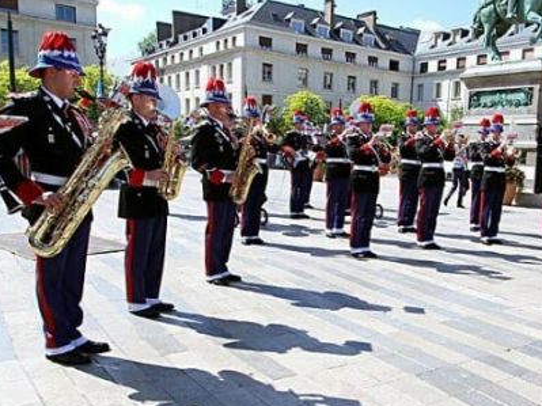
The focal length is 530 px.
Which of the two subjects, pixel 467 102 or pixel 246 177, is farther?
pixel 467 102

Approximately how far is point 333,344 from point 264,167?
6.16 metres

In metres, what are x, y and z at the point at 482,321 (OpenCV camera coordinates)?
(2.11, 1.18, 5.10)

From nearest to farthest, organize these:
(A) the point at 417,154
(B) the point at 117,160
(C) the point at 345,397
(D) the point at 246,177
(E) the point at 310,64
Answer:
(C) the point at 345,397 < (B) the point at 117,160 < (D) the point at 246,177 < (A) the point at 417,154 < (E) the point at 310,64

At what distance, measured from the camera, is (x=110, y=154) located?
4294mm

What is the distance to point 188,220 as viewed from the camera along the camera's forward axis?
1088cm

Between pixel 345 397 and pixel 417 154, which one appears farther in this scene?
pixel 417 154

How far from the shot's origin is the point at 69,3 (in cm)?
4682

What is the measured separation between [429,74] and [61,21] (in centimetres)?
3855

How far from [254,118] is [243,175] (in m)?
1.58

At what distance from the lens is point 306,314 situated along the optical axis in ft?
17.4

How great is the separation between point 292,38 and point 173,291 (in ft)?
167

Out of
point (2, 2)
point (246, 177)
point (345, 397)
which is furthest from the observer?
point (2, 2)

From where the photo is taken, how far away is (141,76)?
16.1ft

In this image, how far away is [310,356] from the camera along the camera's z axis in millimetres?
4299

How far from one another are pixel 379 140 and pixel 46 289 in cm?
555

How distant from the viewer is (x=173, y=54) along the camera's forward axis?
2513 inches

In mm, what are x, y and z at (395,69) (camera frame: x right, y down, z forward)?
(14840, -15745, 60763)

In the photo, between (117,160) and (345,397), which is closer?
(345,397)

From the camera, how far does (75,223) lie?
3956 mm

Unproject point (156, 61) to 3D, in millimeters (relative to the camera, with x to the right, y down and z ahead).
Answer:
(-13808, -17425, 66214)

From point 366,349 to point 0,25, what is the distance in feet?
158

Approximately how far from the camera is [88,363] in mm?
4179
